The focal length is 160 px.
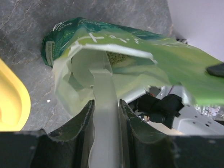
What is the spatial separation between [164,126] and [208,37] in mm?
356

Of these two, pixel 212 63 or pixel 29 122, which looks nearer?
pixel 212 63

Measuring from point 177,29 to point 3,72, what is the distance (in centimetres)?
55.9

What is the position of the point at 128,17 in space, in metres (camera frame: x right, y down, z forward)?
(0.043, -0.180, 0.419)

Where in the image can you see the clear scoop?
(102, 92)

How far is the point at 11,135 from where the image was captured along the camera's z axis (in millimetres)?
34

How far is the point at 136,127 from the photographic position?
85mm

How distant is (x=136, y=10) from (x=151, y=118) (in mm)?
307

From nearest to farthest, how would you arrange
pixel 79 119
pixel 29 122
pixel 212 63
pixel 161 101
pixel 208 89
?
1. pixel 79 119
2. pixel 208 89
3. pixel 212 63
4. pixel 29 122
5. pixel 161 101

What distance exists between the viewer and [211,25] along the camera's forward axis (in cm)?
49.8

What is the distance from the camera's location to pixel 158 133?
0.252 feet

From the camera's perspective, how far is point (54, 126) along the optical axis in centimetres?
36.9

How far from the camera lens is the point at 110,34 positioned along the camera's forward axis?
0.174 m

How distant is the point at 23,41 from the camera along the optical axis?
288 mm

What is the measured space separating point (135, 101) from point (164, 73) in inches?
14.61

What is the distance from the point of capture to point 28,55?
0.983 feet

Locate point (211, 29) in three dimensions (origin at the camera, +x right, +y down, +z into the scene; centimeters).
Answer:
(32.5, -18.0, 51.1)

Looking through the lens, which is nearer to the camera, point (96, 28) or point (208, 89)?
point (208, 89)
